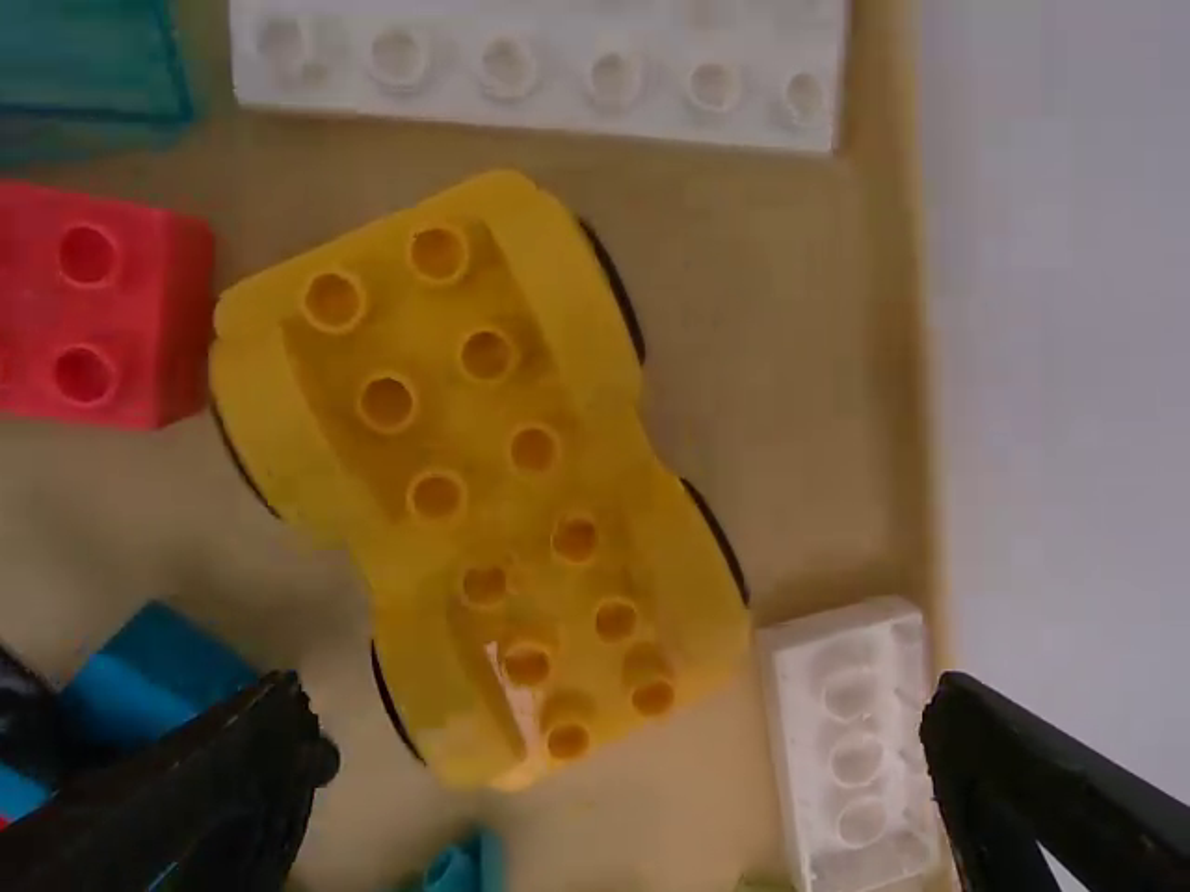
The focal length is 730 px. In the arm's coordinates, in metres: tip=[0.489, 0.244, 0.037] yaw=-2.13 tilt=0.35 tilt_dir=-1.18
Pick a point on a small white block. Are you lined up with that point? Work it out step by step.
Small white block: pixel (854, 742)
Going straight down, the gripper lands at: (579, 629)
Error right in the image ≈ 0.061 m
Error up in the image ≈ -0.036 m
Image right, in the arm's axes = (cos(yaw), sin(yaw)) = (cos(-2.13), sin(-2.13)) = (-0.531, -0.848)
Image up, in the arm's axes = (-sin(yaw), cos(yaw)) = (0.848, -0.531)
Move = error right × image right + error up × image up = 0.061 × (-0.531, -0.848) + (-0.036) × (0.848, -0.531) = (-0.063, -0.033) m
Goal = tip + move = (0.489, 0.244) + (-0.063, -0.033) = (0.426, 0.211) m
Distance to move = √((-0.063)² + (-0.033)²) = 0.071 m
Lined up (within 0.02 m)? 0.071 ≥ 0.02, so no
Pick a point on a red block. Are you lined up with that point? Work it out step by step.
Red block: pixel (114, 309)
Going straight down, the gripper lands at: (579, 629)
Error right in the image ≈ -0.065 m
Error up in the image ≈ 0.053 m
Image right, in the arm's axes = (cos(yaw), sin(yaw)) = (cos(-2.13), sin(-2.13)) = (-0.531, -0.848)
Image up, in the arm's axes = (-sin(yaw), cos(yaw)) = (0.848, -0.531)
Move = error right × image right + error up × image up = -0.065 × (-0.531, -0.848) + 0.053 × (0.848, -0.531) = (0.079, 0.027) m
Goal = tip + move = (0.489, 0.244) + (0.079, 0.027) = (0.568, 0.271) m
Distance to move = √(0.079² + 0.027²) = 0.083 m
Lined up (within 0.02 m)? 0.083 ≥ 0.02, so no
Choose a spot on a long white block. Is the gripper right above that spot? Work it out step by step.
Long white block: pixel (540, 65)
Going straight down, the gripper lands at: (579, 629)
Error right in the image ≈ -0.003 m
Error up in the image ≈ 0.091 m
Image right, in the arm's axes = (cos(yaw), sin(yaw)) = (cos(-2.13), sin(-2.13)) = (-0.531, -0.848)
Image up, in the arm's axes = (-sin(yaw), cos(yaw)) = (0.848, -0.531)
Move = error right × image right + error up × image up = -0.003 × (-0.531, -0.848) + 0.091 × (0.848, -0.531) = (0.079, -0.046) m
Goal = tip + move = (0.489, 0.244) + (0.079, -0.046) = (0.568, 0.198) m
Distance to move = √(0.079² + (-0.046)²) = 0.091 m
Lined up (within 0.02 m)? 0.091 ≥ 0.02, so no
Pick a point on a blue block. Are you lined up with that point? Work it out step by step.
Blue block: pixel (157, 686)
Going straight down, the gripper lands at: (579, 629)
Error right in the image ≈ -0.067 m
Error up in the image ≈ -0.006 m
Image right, in the arm's axes = (cos(yaw), sin(yaw)) = (cos(-2.13), sin(-2.13)) = (-0.531, -0.848)
Image up, in the arm's axes = (-sin(yaw), cos(yaw)) = (0.848, -0.531)
Move = error right × image right + error up × image up = -0.067 × (-0.531, -0.848) + (-0.006) × (0.848, -0.531) = (0.030, 0.060) m
Goal = tip + move = (0.489, 0.244) + (0.030, 0.060) = (0.519, 0.304) m
Distance to move = √(0.030² + 0.060²) = 0.067 m
Lined up (within 0.02 m)? 0.067 ≥ 0.02, so no
